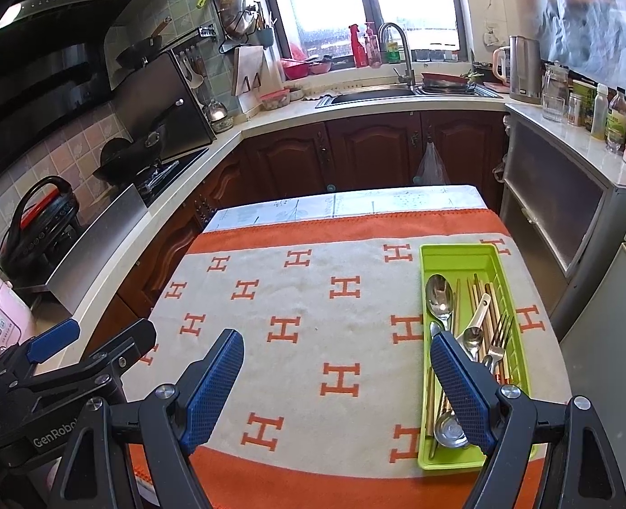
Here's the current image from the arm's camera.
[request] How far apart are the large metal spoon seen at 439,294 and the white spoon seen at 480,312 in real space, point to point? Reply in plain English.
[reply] The large metal spoon seen at 439,294 and the white spoon seen at 480,312 sit about 0.062 metres from each other.
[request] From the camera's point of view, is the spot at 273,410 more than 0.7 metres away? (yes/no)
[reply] No.
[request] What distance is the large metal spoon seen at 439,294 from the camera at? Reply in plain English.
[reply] The large metal spoon seen at 439,294 lies at roughly 0.333 metres from the camera.
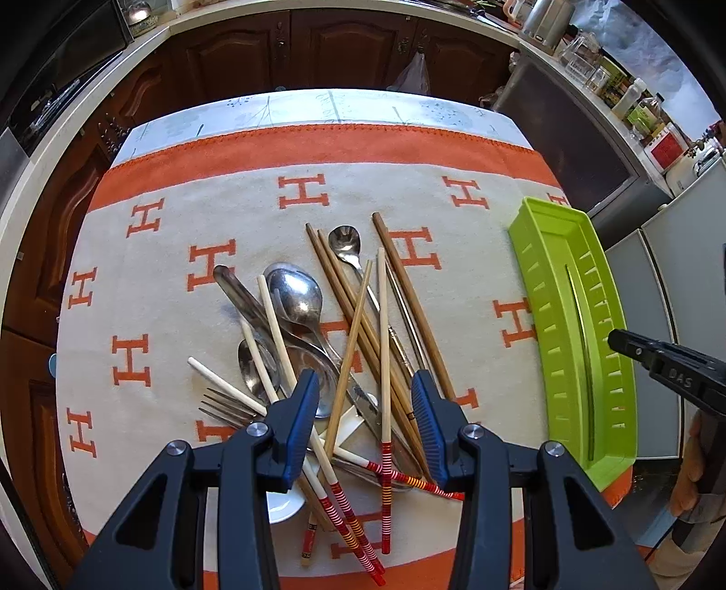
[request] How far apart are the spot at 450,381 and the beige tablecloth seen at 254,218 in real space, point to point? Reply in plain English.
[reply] The spot at 450,381 and the beige tablecloth seen at 254,218 sit about 0.217 metres from each other.
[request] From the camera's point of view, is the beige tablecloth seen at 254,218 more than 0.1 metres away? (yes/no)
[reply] Yes.
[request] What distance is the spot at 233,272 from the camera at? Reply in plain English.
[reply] The spot at 233,272 lies at roughly 0.212 metres from the camera.
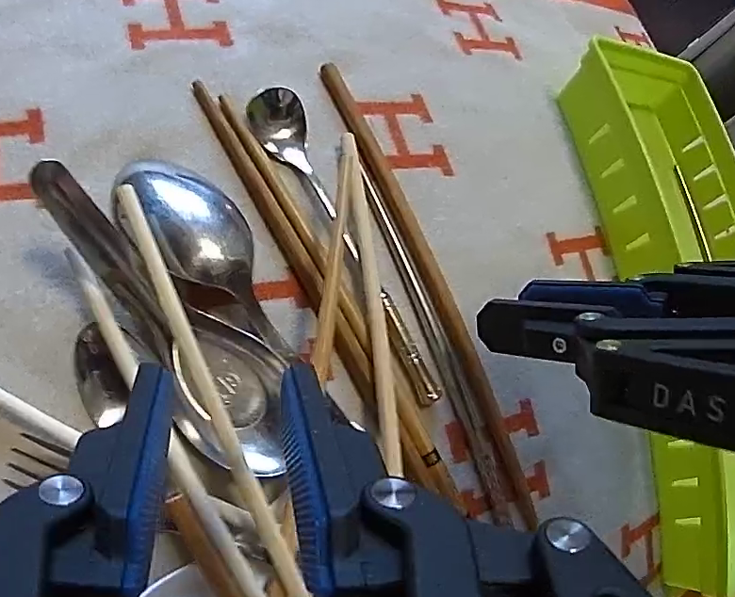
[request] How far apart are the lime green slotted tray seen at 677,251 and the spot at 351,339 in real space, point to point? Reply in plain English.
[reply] The lime green slotted tray seen at 677,251 and the spot at 351,339 sit about 0.164 metres from each other.
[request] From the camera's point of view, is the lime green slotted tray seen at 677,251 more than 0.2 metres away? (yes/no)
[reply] Yes.
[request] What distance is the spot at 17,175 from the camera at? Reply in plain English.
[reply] The spot at 17,175 lies at roughly 0.181 metres from the camera.
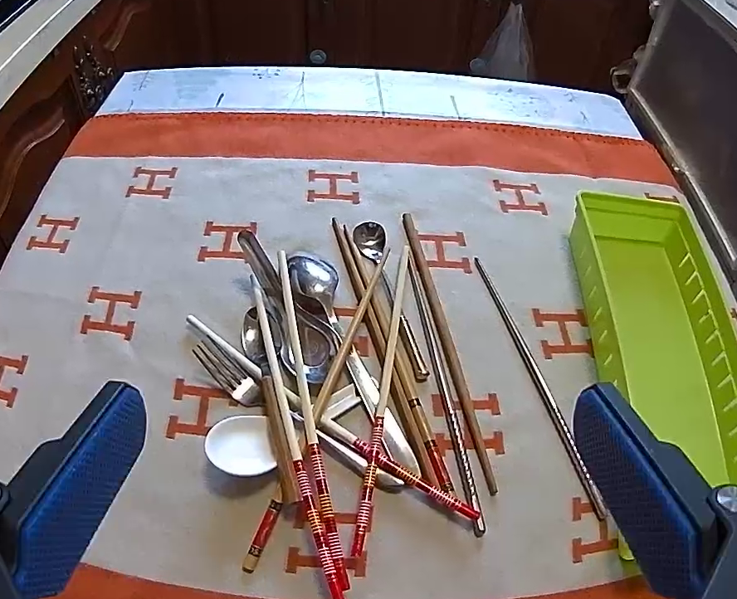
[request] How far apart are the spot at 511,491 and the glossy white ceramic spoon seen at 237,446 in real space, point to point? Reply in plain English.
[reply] The spot at 511,491 and the glossy white ceramic spoon seen at 237,446 sit about 0.172 metres from each other.
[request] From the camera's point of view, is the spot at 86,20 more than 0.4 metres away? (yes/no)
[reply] Yes.
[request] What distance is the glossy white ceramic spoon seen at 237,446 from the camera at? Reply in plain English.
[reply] The glossy white ceramic spoon seen at 237,446 lies at roughly 0.292 metres from the camera.
